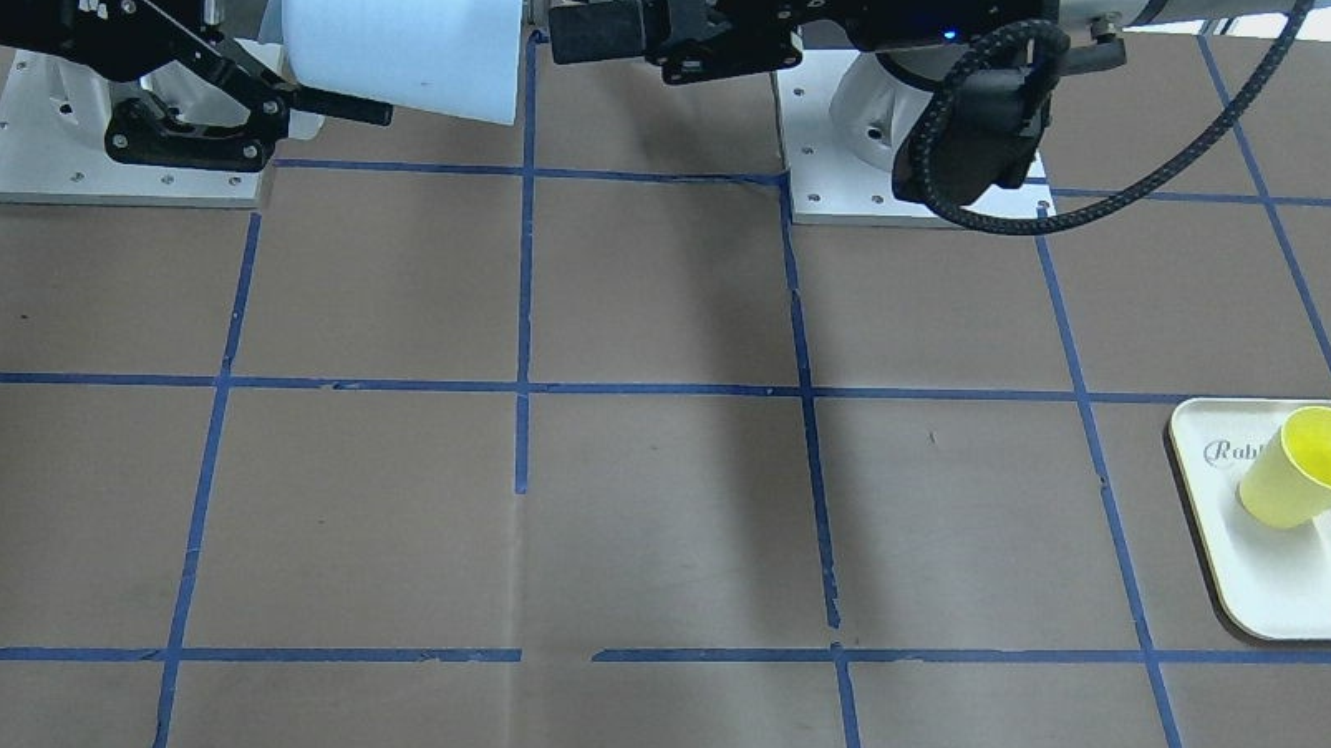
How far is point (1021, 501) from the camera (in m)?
0.940
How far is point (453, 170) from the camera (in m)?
1.085
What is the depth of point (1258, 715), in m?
0.858
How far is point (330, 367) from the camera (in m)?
0.972
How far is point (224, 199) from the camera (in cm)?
105.1
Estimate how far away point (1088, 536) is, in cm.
92.2
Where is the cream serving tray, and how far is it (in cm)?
(1308, 581), 90.7 cm
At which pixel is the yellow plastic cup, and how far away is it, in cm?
(1316, 456), 92.0 cm
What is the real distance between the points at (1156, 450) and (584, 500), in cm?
47.9
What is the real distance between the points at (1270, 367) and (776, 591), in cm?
50.6
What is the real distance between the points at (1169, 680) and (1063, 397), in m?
0.256
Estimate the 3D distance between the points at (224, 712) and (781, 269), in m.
0.601
